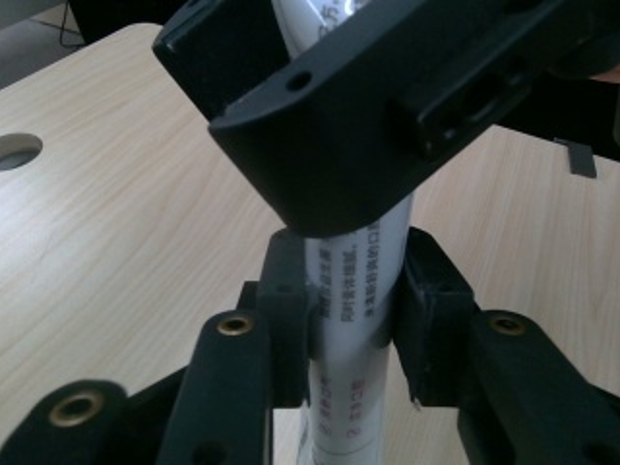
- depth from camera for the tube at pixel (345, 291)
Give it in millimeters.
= 78
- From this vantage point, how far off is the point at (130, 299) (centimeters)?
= 26.0
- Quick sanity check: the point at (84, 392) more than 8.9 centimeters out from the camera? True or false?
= false
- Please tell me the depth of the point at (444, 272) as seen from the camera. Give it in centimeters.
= 8.2
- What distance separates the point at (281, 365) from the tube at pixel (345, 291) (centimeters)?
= 1.8
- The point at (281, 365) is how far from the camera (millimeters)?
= 77
